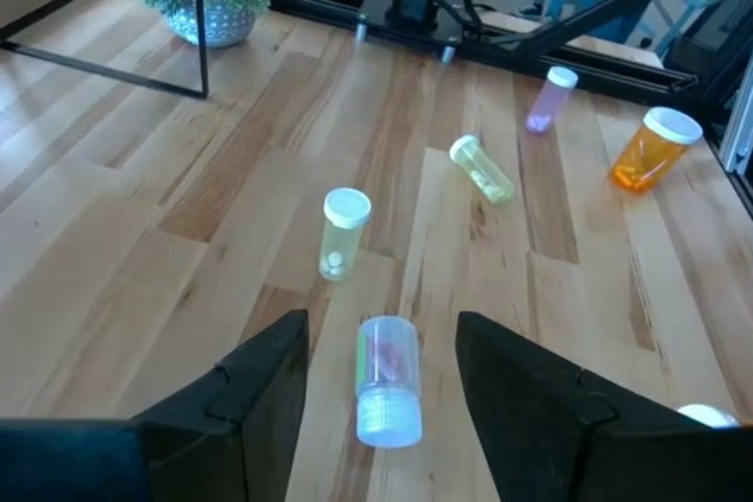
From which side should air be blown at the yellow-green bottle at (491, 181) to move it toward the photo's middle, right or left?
right

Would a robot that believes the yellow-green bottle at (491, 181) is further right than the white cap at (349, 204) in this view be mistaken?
no

